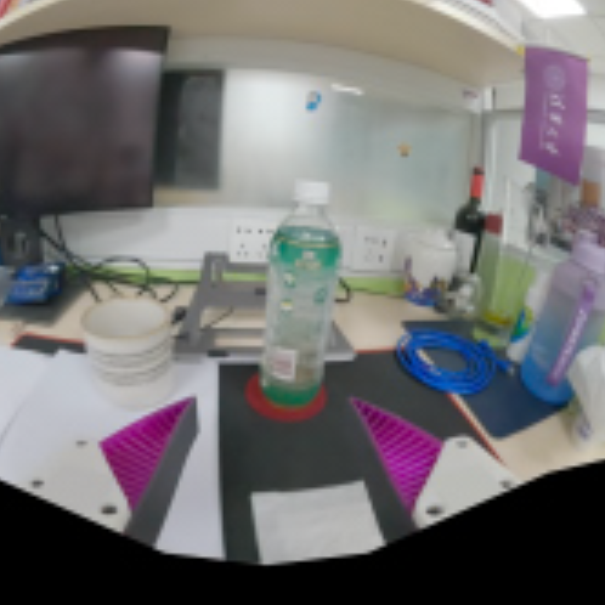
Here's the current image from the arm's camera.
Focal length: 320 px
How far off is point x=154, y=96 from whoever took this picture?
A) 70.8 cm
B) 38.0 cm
B
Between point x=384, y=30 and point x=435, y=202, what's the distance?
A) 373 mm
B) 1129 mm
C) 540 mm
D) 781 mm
A
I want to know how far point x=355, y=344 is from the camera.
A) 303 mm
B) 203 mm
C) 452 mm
C
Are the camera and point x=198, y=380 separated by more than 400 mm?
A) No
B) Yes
A
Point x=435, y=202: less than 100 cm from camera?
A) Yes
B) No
A
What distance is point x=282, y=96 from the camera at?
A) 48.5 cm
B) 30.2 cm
A
